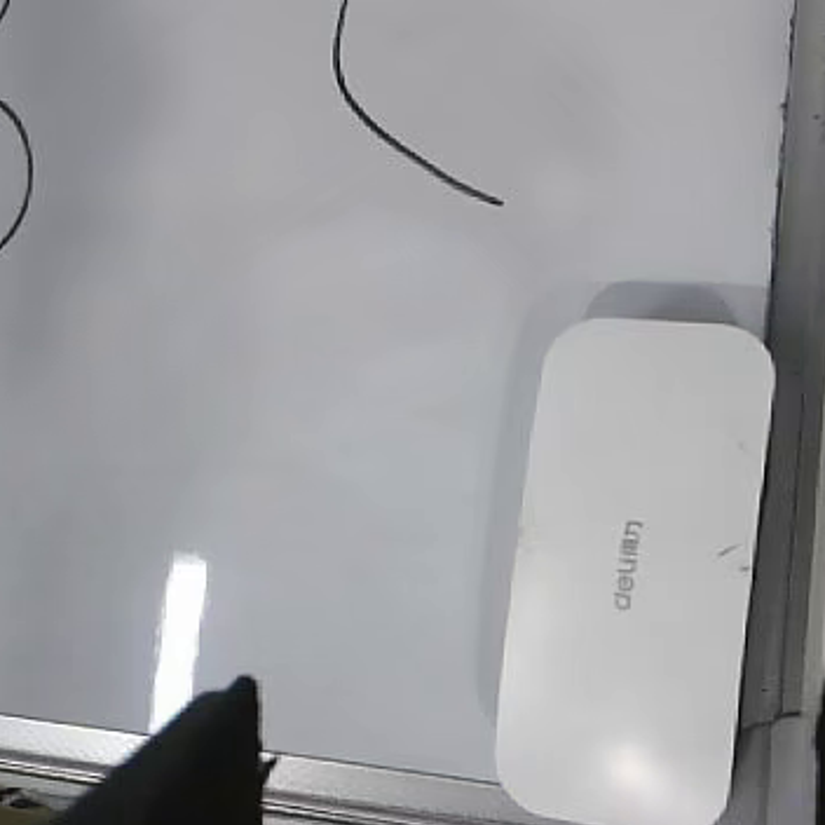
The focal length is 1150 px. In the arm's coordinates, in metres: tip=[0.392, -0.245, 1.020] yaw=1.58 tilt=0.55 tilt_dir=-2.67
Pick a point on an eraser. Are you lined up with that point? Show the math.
Eraser: pixel (636, 575)
Going straight down, the gripper lands at: (701, 658)
Gap right in the picture ≈ -0.017 m
Gap up in the picture ≈ 0.021 m
Picture right, in the arm's axes = (cos(yaw), sin(yaw)) = (cos(1.58), sin(1.58)) = (-0.009, 1.000)
Picture up, in the arm's axes = (-sin(yaw), cos(yaw)) = (-1.000, -0.009)
Move = gap right × picture right + gap up × picture up = -0.017 × (-0.009, 1.000) + 0.021 × (-1.000, -0.009) = (-0.021, -0.017) m
New position = tip + move = (0.392, -0.245) + (-0.021, -0.017) = (0.371, -0.262) m
Distance to move = √((-0.021)² + (-0.017)²) = 0.027 m
Lined up (within 0.02 m)? 0.027 ≥ 0.02, so no
